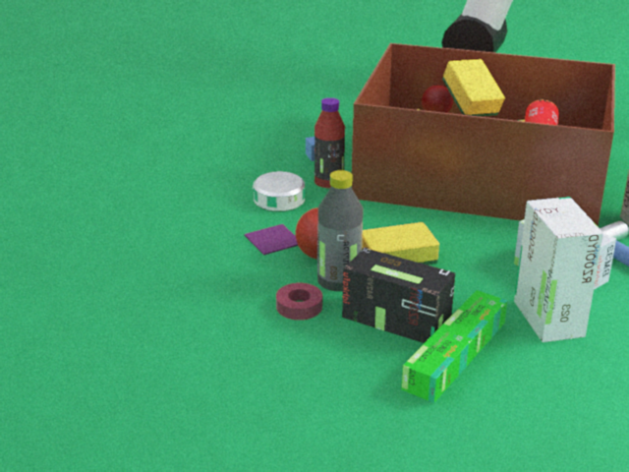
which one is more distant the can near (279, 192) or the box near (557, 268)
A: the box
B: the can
B
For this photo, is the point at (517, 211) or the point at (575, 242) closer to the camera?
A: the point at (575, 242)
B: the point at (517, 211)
A
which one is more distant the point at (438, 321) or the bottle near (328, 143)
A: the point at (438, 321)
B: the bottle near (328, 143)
B
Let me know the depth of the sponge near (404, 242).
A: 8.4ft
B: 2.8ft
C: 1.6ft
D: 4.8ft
D
